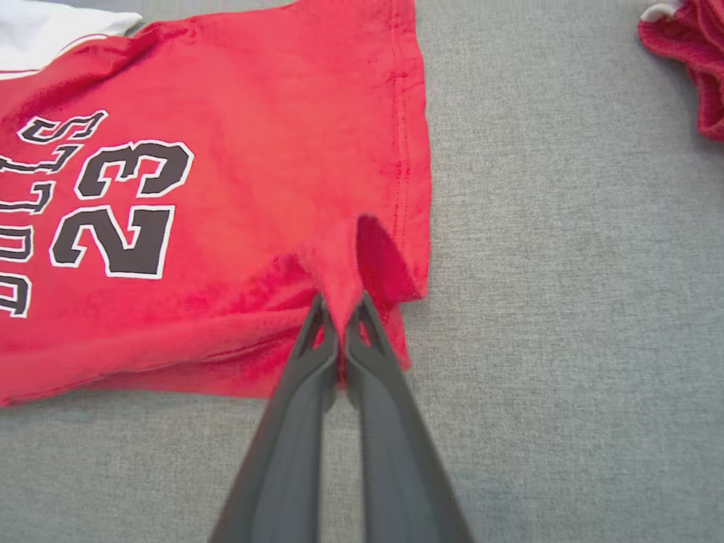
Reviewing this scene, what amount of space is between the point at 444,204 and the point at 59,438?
0.759 ft

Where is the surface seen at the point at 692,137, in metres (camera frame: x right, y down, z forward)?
(0.170, -0.069, 0.199)

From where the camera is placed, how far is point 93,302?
18.7 centimetres

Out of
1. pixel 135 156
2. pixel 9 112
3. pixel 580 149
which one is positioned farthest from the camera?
pixel 9 112

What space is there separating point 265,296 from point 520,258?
0.397 feet

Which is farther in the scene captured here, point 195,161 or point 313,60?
point 313,60

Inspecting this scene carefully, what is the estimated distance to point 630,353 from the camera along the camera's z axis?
0.164 metres

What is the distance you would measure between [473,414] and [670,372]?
0.083m

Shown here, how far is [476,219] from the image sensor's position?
0.190m

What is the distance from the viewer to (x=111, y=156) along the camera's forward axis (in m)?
0.224

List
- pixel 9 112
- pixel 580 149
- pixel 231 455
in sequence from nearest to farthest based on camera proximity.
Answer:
pixel 231 455, pixel 580 149, pixel 9 112

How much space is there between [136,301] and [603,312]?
0.735ft

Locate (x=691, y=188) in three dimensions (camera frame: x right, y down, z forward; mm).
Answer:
(159, -40, 188)

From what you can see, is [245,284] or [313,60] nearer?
[245,284]

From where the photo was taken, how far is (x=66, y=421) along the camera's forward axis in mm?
174

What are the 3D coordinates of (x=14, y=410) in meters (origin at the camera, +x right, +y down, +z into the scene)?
(-0.186, 0.075, 0.176)

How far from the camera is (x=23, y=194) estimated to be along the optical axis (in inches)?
8.71

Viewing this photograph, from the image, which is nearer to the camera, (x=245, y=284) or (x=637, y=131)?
(x=245, y=284)

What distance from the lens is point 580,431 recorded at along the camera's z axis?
0.157m

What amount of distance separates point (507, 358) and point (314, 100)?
0.179 meters

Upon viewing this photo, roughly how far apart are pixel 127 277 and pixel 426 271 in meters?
0.157

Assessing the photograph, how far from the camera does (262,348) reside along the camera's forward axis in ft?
0.540

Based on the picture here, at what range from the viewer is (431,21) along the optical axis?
0.832ft
